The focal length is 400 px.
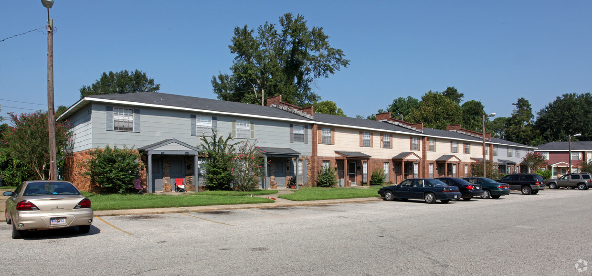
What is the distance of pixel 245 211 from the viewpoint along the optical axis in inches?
626

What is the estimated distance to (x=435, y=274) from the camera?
649cm

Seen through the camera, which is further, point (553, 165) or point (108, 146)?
point (553, 165)

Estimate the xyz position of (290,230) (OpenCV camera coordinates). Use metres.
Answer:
(-0.14, 2.56, 10.98)

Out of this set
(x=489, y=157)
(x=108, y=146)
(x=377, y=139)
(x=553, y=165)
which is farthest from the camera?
(x=553, y=165)

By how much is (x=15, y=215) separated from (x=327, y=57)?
164 ft

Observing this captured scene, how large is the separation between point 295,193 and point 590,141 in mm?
69310

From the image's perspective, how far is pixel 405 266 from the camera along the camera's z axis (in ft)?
23.0

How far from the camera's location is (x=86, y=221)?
32.2 feet

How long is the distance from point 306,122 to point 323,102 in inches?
1456

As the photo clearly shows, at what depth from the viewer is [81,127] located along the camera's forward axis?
23344 millimetres

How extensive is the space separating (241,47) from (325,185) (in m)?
31.5

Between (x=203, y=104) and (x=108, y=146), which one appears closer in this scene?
(x=108, y=146)

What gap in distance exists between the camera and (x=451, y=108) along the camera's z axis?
72.2m

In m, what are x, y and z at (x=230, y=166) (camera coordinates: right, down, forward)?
(-3.94, 1.75, 24.08)

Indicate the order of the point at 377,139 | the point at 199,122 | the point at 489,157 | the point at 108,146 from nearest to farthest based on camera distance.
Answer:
the point at 108,146, the point at 199,122, the point at 377,139, the point at 489,157

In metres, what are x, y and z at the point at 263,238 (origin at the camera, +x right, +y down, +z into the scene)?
(-0.80, 2.47, 9.77)

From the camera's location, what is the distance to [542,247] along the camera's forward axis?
882cm

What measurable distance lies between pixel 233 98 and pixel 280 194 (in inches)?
1408

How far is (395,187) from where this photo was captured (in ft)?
72.8

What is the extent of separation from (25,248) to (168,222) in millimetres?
4486

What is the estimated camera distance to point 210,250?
8.29 meters

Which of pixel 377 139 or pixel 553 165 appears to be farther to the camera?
pixel 553 165
